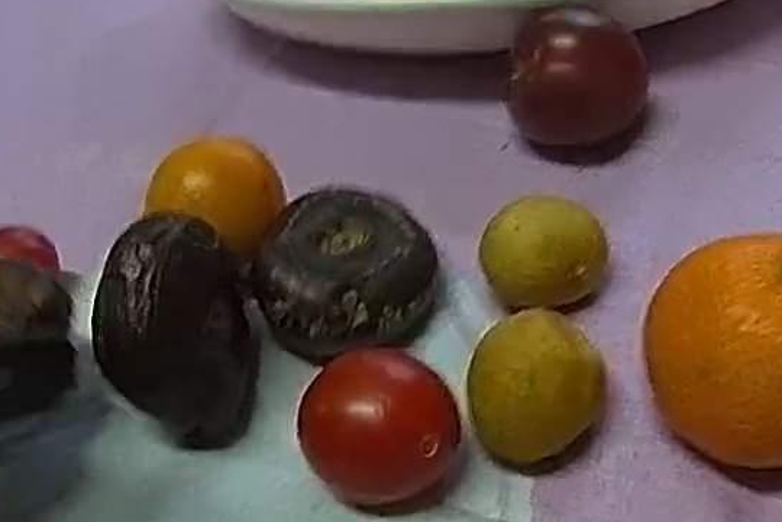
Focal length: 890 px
Say whether the small yellow fruit at (533, 377) appears up or down from the dark red fruit at (581, 76) in the image.
down
With fingers that open to 60 mm, is the dark red fruit at (581, 76) narrow enough for the gripper to close around it? (yes/no)
yes
Does the small yellow fruit at (533, 377) measure narrower than 61 mm? (yes/no)
yes
